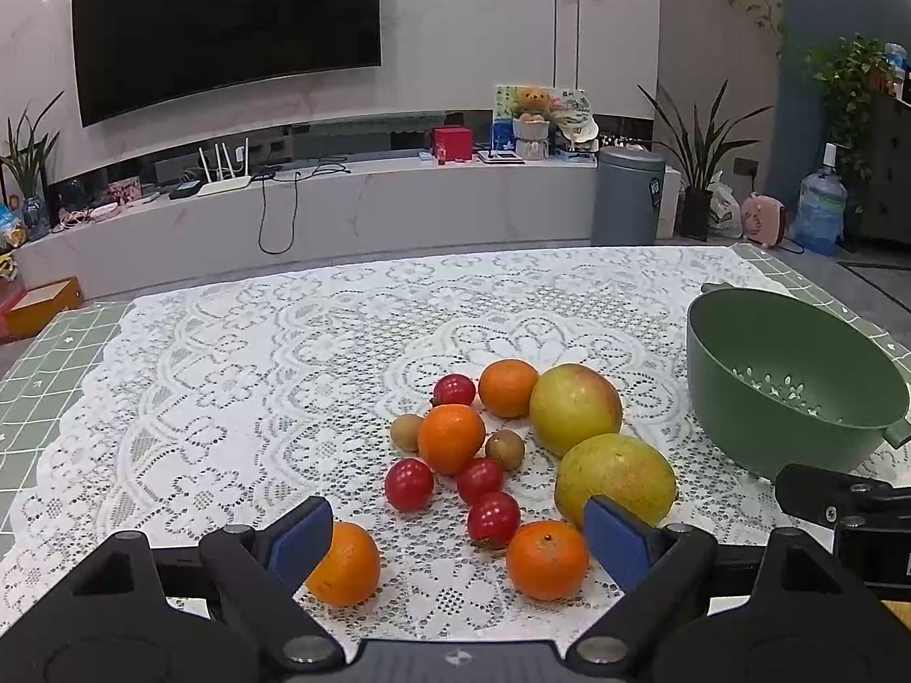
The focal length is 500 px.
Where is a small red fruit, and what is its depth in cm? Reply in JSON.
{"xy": [493, 519], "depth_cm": 27.5}
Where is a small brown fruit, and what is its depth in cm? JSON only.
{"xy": [505, 447], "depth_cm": 32.7}
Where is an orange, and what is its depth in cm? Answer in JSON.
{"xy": [345, 576], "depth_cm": 23.7}
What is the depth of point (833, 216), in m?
1.896
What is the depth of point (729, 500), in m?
0.306
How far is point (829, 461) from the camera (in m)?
0.258
